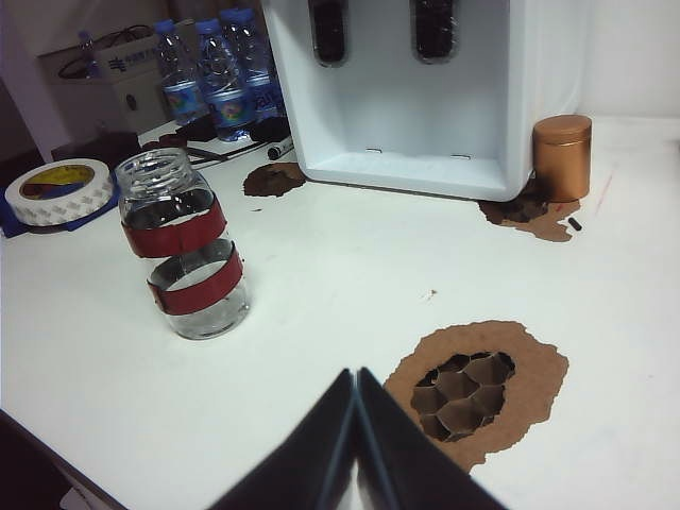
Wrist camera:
real distance the spot at (493, 176) to the spot at (459, 51): 114 mm
distance the spot at (444, 231) to the spot at (605, 159): 199 mm
depth to the spot at (107, 124): 1831 mm
measured depth of the spot at (459, 51): 410 mm
measured depth of the spot at (444, 231): 422 mm
